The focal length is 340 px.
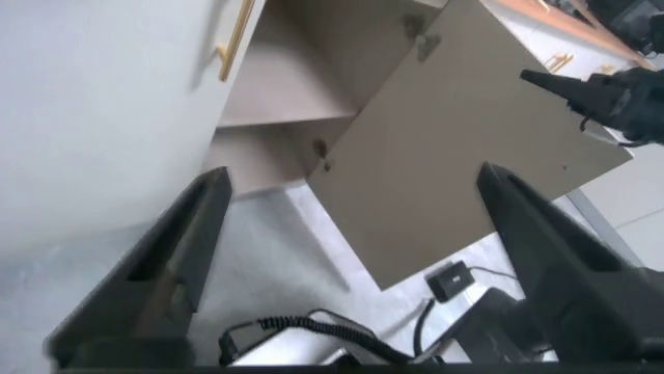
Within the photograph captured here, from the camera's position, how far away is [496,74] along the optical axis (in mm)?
617

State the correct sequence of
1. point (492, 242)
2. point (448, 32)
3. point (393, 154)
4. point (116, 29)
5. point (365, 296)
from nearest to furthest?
point (116, 29), point (448, 32), point (393, 154), point (365, 296), point (492, 242)

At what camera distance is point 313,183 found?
0.999m

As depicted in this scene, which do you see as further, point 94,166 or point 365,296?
point 365,296

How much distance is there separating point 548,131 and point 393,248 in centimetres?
45.8

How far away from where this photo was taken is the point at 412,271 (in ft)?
2.948

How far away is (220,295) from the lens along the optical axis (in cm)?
84.7

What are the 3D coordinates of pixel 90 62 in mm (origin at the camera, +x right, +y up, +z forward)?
(-246, 133, 345)

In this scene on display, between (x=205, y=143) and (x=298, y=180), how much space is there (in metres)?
0.431

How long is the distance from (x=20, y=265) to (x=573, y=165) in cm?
106.7

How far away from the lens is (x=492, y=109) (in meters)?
0.643

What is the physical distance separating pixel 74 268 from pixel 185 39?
60.9 cm

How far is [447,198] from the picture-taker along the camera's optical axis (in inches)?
30.12

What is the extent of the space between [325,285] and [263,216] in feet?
0.908

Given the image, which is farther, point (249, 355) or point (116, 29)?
point (249, 355)

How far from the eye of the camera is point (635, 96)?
365 millimetres

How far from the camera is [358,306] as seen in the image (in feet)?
3.411

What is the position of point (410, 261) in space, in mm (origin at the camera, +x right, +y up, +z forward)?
(205, -179, 890)

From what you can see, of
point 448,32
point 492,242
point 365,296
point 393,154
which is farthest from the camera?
point 492,242

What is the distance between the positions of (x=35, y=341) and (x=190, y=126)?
0.518m

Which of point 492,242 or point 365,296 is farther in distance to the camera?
point 492,242

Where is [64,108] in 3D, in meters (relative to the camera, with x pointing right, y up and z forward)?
(-0.298, 0.094, 0.378)

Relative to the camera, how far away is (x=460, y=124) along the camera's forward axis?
0.689m
